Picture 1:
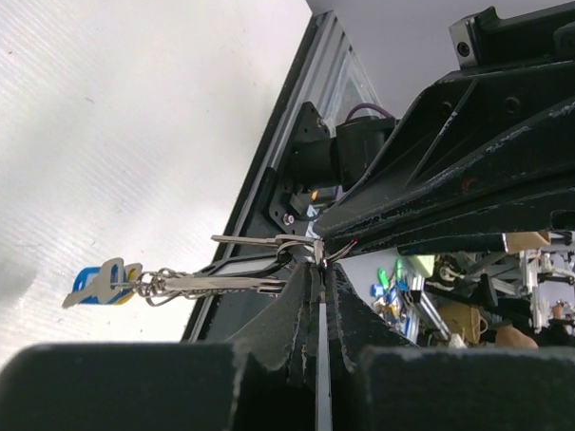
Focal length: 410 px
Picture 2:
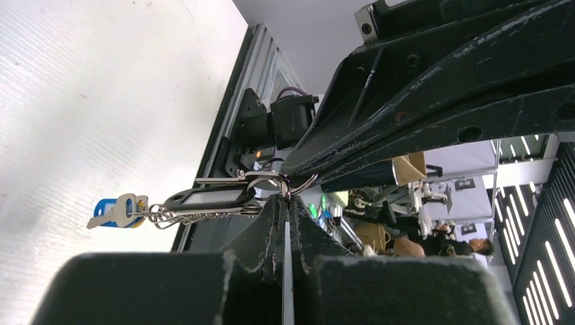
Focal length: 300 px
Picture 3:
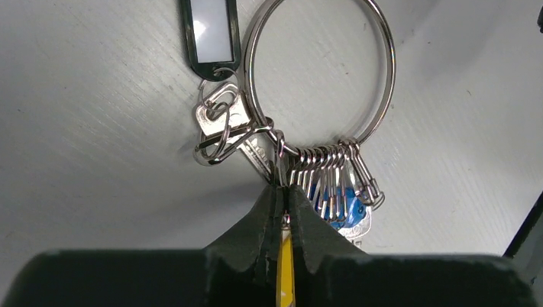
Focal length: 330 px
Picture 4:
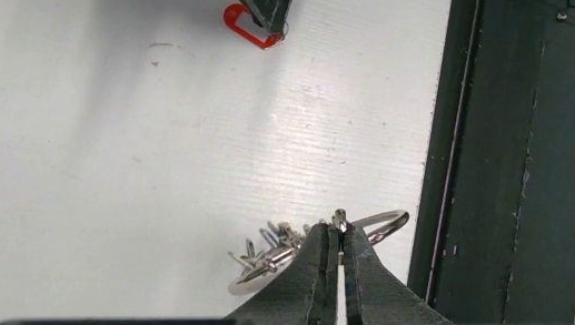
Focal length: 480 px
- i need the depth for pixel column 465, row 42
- approx. 42 centimeters
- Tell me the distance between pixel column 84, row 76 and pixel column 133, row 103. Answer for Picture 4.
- approx. 4 centimeters
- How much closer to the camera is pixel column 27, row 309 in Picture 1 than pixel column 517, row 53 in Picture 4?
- 14 centimeters
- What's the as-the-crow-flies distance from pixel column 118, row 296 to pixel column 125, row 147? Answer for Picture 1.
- approx. 16 centimeters
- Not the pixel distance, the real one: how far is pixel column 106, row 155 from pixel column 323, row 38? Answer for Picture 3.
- approx. 11 centimeters
